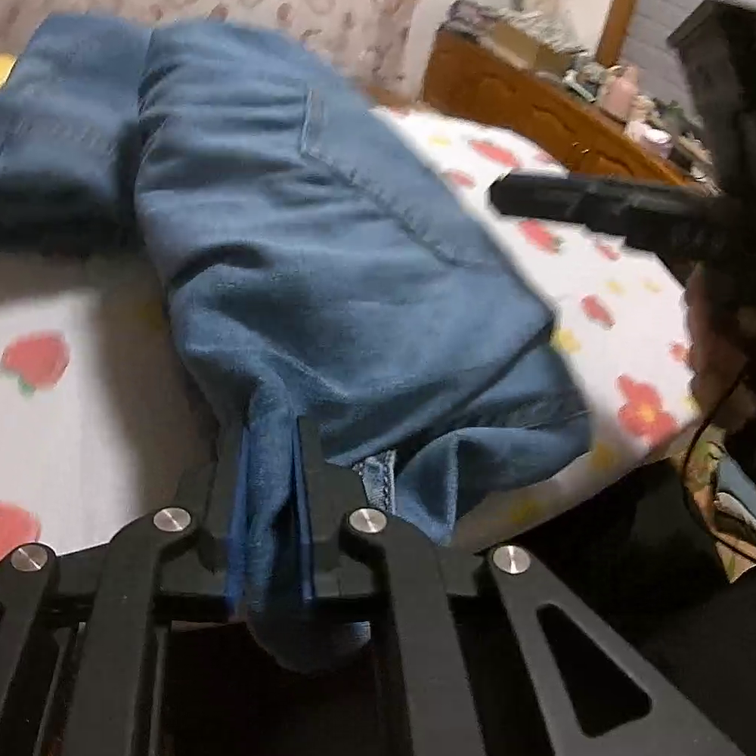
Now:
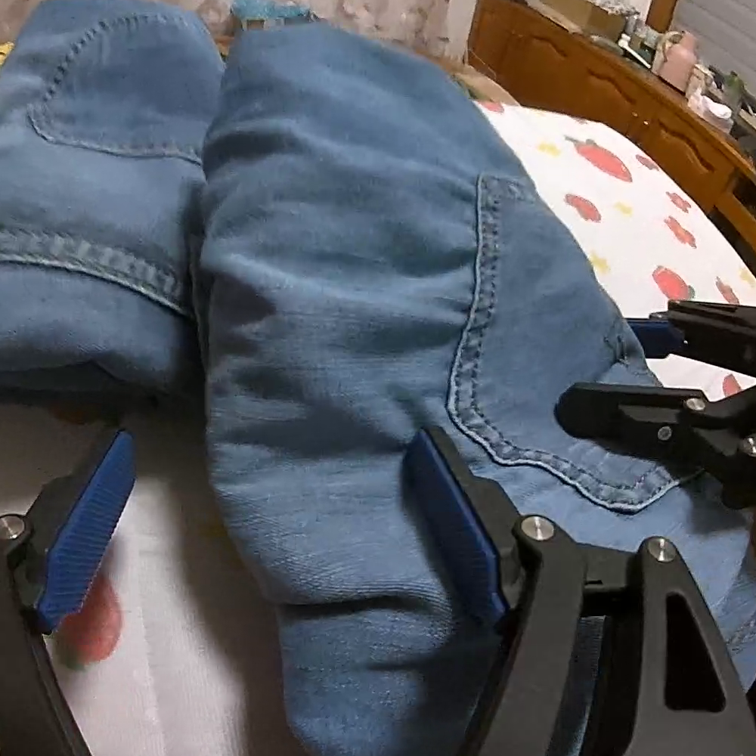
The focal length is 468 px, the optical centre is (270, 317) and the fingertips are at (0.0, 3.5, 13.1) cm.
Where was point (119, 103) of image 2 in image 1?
[100, 84]
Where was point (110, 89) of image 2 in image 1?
[95, 76]
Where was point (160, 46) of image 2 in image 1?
[130, 52]
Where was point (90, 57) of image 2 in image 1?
[83, 57]
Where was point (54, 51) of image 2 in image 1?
[58, 51]
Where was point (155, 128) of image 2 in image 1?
[122, 101]
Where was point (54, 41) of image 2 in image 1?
[57, 44]
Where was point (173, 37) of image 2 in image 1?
[138, 46]
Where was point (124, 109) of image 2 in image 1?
[102, 87]
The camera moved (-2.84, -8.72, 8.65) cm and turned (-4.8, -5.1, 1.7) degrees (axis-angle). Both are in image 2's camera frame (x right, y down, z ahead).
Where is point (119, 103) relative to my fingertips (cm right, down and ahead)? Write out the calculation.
In image 1: (100, 84)
Lens distortion: too large to triangulate
Depth by eye ≈ 20.3 cm
Right of the camera ≈ -7.3 cm
Down from the camera ≈ -10.5 cm
From the fingertips = (right, down, depth) − fingertips = (-7.3, -10.5, 20.3) − (0.0, 3.5, 13.1) = (-7.3, -14.0, 7.2) cm
Would the fingertips close on that exact spot? no
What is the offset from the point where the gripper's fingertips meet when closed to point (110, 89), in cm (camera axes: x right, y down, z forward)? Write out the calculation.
In image 1: (95, 76)
Lens distortion: too large to triangulate
Depth by eye ≈ 20.9 cm
Right of the camera ≈ -8.2 cm
Down from the camera ≈ -11.7 cm
From the fingertips = (right, down, depth) − fingertips = (-8.2, -11.7, 20.9) − (0.0, 3.5, 13.1) = (-8.2, -15.2, 7.8) cm
Would the fingertips close on that exact spot? no
